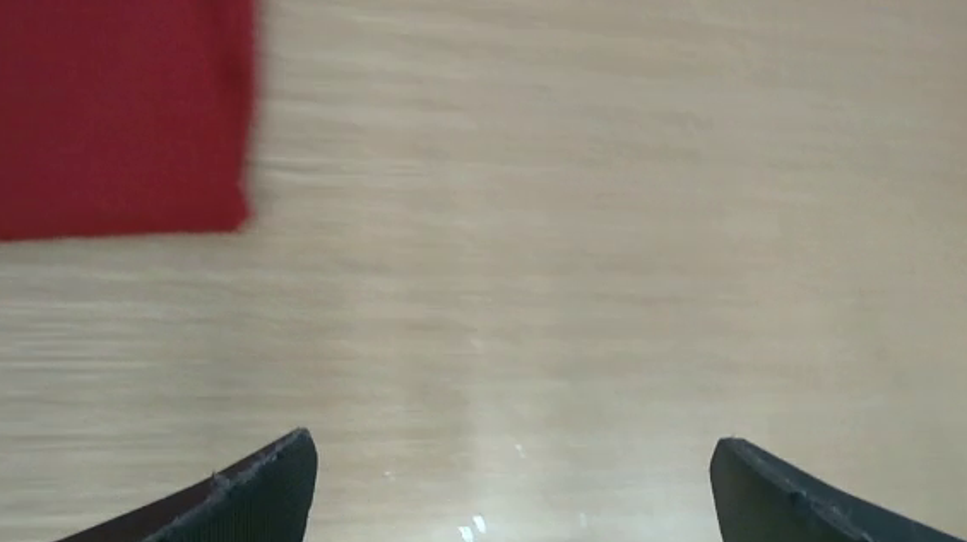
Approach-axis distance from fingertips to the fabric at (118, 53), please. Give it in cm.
approximately 30.5 cm

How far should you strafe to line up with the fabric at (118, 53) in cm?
23.4 cm left

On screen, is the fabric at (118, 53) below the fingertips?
no

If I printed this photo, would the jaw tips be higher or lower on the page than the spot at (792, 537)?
higher

